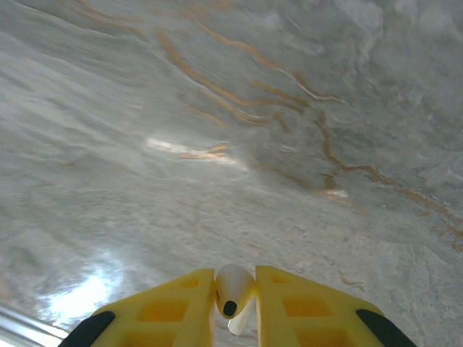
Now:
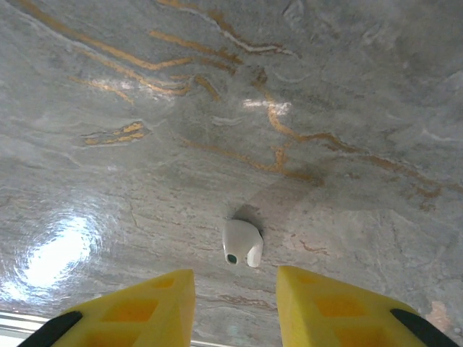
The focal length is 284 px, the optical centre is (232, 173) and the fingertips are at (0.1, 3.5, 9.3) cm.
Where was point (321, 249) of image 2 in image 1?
[358, 283]
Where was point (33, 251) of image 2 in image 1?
[98, 254]
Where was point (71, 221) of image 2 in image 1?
[142, 227]
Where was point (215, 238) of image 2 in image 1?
[260, 259]
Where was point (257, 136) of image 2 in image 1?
[312, 164]
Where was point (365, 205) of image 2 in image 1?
[400, 238]
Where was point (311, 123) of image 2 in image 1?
[356, 156]
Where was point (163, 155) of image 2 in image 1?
[236, 173]
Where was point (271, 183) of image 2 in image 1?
[319, 207]
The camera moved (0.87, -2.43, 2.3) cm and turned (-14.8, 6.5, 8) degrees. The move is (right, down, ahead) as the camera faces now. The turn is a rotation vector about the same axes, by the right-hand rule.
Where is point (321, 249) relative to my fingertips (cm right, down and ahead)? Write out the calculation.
Same point in image 1: (358, 283)
Lens distortion: small
With the camera's turn undone = (358, 283) rotated by (14.8, -6.5, -8) degrees = (323, 188)
Parallax in y = 188 - 249 = -61 px
Pixels from centre = 188 - 173 = 15 px
Depth = (focal length * move down - pixels from centre * move ahead) / parallax = (284 * (-2.43) - 15 * 2.3) / (-61) = (-690.12 - 34.5) / (-61) = -724.62 / (-61) = 11.9 cm
Right of the camera = (x - centre x) * depth / focal length = (321 - 232) * 11.9 / 284 = 3.7 cm
Down from the camera = (y - centre y) * depth / focal length = (249 - 173) * 11.9 / 284 = 3.2 cm
Offset = (right, down, depth) - fingertips = (3.7, 3.2, 11.9) - (0.1, 3.5, 9.3) = (3.6, -0.3, 2.6) cm
Between the fingers? no
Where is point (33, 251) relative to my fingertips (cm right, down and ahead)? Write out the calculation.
Same point in image 1: (98, 254)
Lens distortion: small
With the camera's turn undone = (98, 254) rotated by (14.8, -6.5, -8) degrees = (72, 201)
Parallax in y = 201 - 251 = -50 px
Pixels from centre = 201 - 173 = 28 px
Depth = (focal length * move down - pixels from centre * move ahead) / parallax = (284 * (-2.43) - 28 * 2.3) / (-50) = (-690.12 - 64.4) / (-50) = -754.52 / (-50) = 15.1 cm
Right of the camera = (x - centre x) * depth / focal length = (33 - 232) * 15.1 / 284 = -10.6 cm
Down from the camera = (y - centre y) * depth / focal length = (251 - 173) * 15.1 / 284 = 4.1 cm
Offset = (right, down, depth) - fingertips = (-10.6, 4.1, 15.1) - (0.1, 3.5, 9.3) = (-10.7, 0.6, 5.8) cm
Between the fingers? no
